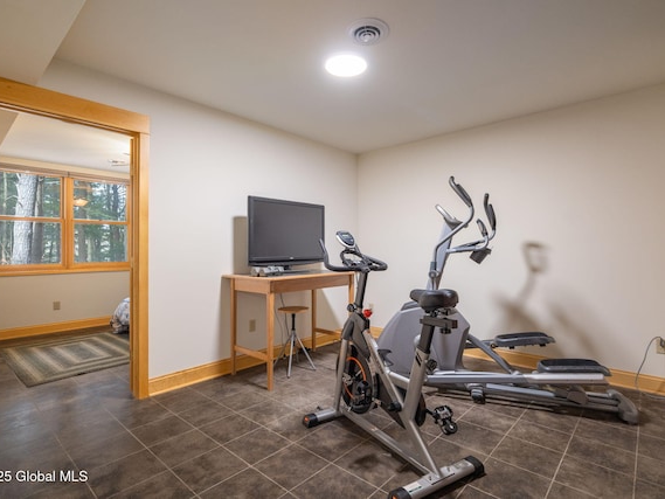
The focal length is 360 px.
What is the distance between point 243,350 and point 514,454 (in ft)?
7.11

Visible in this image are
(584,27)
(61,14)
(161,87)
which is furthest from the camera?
(161,87)

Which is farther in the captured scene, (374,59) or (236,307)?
(236,307)

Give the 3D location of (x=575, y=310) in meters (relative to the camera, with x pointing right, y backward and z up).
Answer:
(2.12, -3.08, -0.53)

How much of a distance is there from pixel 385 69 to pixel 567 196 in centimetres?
198

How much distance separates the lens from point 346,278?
3.77 meters

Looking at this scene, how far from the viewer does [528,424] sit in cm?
230

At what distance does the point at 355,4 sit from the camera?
5.96ft

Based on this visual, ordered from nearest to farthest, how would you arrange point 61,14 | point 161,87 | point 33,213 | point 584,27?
point 61,14 < point 584,27 < point 161,87 < point 33,213

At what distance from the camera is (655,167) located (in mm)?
2714

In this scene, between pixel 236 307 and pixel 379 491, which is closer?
pixel 379 491

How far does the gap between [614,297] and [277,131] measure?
3.45 metres

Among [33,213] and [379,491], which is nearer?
[379,491]

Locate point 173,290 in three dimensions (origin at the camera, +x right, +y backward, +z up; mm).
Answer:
(-1301, -2989, -336)

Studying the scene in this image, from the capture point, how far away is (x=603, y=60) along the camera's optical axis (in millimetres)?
2349

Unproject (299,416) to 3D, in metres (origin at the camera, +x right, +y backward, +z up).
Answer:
(-0.22, -2.47, -1.14)

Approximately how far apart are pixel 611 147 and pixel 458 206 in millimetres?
1363

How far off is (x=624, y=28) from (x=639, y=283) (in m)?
1.88

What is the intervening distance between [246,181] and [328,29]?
5.86ft

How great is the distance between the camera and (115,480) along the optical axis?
1.80m

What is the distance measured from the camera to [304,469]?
6.15ft

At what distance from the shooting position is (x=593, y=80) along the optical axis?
8.62 ft

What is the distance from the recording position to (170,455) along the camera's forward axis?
2024 mm
